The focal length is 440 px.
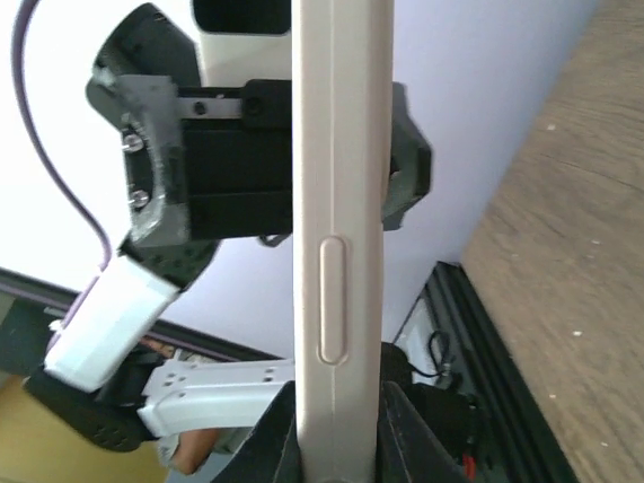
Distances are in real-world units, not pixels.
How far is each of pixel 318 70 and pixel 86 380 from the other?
42.8 cm

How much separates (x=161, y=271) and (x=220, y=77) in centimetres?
17.4

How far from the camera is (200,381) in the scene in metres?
0.430

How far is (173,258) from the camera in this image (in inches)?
12.52

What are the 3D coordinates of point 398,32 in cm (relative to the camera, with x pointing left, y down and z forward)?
(-9.9, -27.1, 56.8)

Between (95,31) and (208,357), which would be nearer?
(95,31)

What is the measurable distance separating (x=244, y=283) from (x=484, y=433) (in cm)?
45.1

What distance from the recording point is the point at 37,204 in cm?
69.0

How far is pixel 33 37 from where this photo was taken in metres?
0.575

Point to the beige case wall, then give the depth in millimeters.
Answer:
[336,203], 64 millimeters

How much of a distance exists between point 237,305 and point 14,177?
15.31 inches

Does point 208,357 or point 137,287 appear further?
point 208,357

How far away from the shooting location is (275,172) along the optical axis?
20.2cm

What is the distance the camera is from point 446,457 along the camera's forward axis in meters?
0.062

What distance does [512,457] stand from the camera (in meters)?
0.361

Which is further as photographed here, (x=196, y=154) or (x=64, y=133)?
(x=64, y=133)

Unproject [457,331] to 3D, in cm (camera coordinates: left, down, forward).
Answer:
(-17.0, 11.3, 54.6)

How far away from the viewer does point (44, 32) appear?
1.877 ft
